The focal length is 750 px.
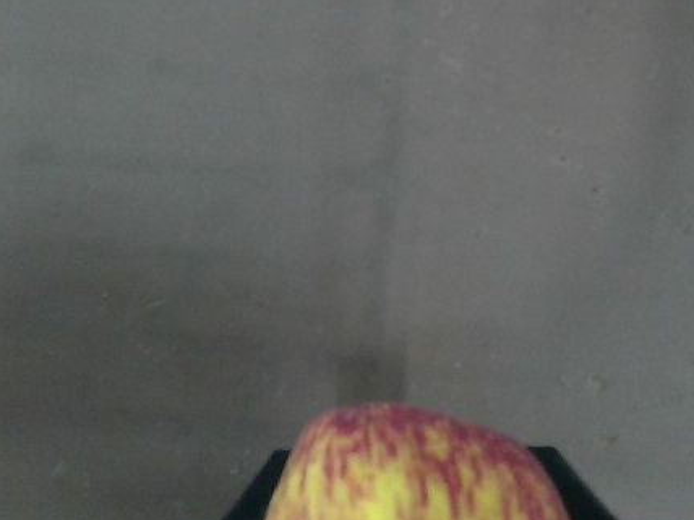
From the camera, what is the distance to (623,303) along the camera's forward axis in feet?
0.49

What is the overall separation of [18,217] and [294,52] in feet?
0.21

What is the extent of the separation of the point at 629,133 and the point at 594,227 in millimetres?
19

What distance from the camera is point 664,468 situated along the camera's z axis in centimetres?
15.7

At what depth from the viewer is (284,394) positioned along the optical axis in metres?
0.15

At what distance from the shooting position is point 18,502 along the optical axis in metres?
0.16

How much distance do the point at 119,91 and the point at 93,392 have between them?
0.06m

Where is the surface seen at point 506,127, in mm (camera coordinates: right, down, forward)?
(31, -26, 145)

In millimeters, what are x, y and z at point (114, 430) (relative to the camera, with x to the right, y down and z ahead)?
(-48, 35, 154)

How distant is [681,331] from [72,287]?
0.12m

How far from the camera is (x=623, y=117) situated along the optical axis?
0.476 feet

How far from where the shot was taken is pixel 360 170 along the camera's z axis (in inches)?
5.75

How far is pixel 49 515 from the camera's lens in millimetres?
157

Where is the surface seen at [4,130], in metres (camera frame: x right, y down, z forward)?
(-0.066, -0.025, 0.144)

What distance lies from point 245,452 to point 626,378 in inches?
3.11

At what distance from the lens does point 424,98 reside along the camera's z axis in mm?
144

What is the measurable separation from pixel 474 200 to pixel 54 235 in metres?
0.08

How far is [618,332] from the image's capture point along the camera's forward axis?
0.15m
